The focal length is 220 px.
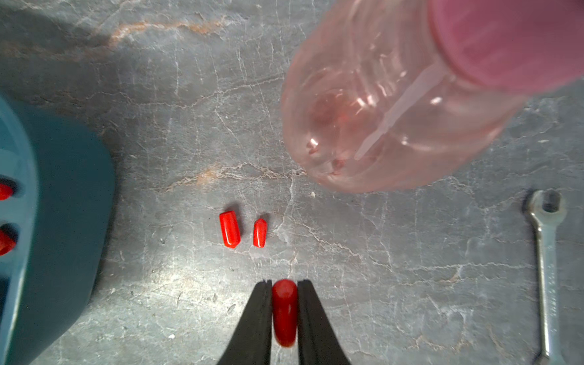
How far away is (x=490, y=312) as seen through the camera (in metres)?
0.18

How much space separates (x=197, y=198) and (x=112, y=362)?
128 millimetres

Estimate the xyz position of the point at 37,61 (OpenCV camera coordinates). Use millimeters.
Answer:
(-182, -80, 148)

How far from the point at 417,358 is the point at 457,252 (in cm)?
8.0

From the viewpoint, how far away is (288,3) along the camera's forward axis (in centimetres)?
15.4

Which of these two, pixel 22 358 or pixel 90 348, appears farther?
pixel 90 348

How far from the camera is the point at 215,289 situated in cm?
16.4

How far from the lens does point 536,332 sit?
179 mm

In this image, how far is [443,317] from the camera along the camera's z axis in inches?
6.86

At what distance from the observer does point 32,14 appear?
0.478 ft

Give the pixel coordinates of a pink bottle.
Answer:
(377, 117)

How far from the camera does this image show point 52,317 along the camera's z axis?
0.368 feet

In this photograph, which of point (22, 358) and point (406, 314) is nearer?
point (22, 358)

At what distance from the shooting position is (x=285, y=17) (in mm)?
155

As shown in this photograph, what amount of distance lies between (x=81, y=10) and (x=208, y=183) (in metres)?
0.14

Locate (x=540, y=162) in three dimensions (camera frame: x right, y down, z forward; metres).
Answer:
(0.183, -0.014, 0.171)

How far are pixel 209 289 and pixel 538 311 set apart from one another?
0.24 meters

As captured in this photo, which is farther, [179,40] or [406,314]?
[406,314]
